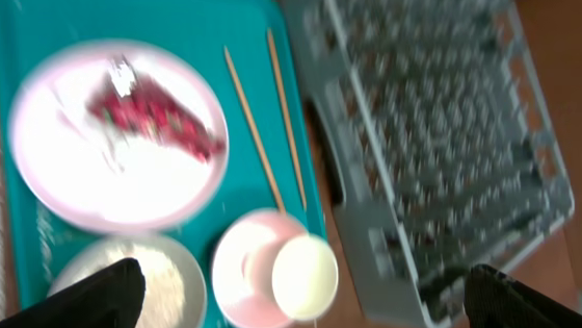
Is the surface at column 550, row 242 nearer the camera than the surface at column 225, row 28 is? no
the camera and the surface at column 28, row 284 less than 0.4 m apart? yes
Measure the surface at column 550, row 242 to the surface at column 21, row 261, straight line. 0.941 m
